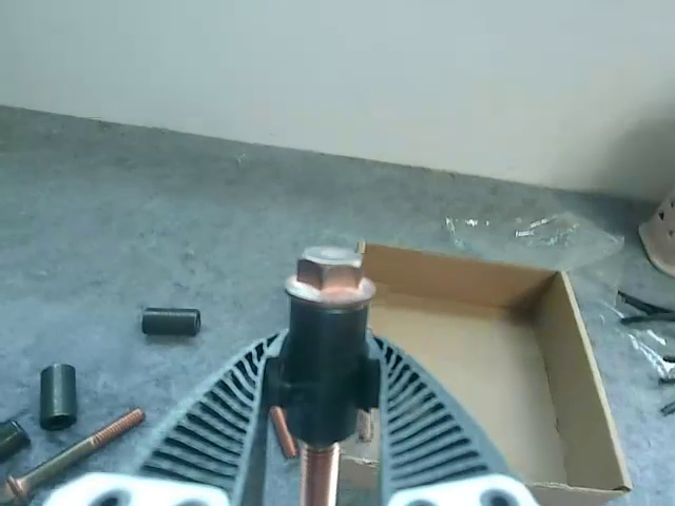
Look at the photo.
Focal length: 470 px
Taking depth into account, what's the distance between the sleeved bolt located at (330, 311) and the cardboard box located at (454, 276)? (Unit: centimetres) Answer: 26.1 centimeters
Which one is closer up, the sleeved bolt located at (330, 311) or the cardboard box located at (454, 276)? Answer: The sleeved bolt
Please report the distance between the lens and point (85, 65). (Unit: centimetres) Answer: 46.0 centimeters
From the camera's point of view, which is nearer: point (299, 322) or point (226, 27)? Answer: Point (299, 322)
Would you say point (141, 400) lies more than 10 centimeters from where the camera is? Answer: Yes
Camera-to-point (613, 130) range? (Unit: centimetres) Answer: 46.1 centimeters
Find the distance between point (454, 413) and the camera. (Unit: centimetres) Answer: 9.4 centimeters
